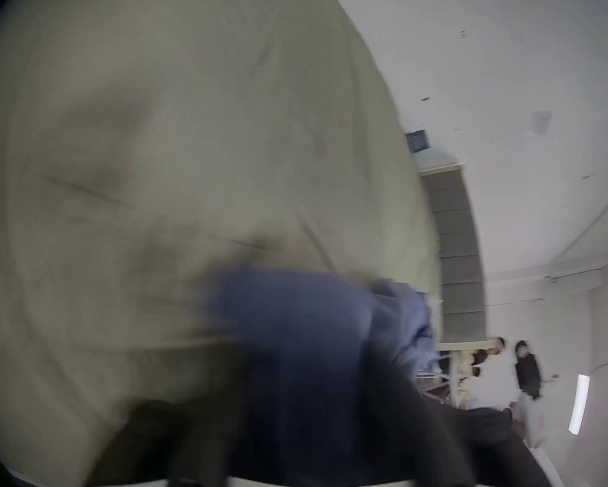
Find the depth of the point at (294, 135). about 15.3 cm
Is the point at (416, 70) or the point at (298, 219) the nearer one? the point at (298, 219)
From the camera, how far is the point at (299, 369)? about 8.1 cm
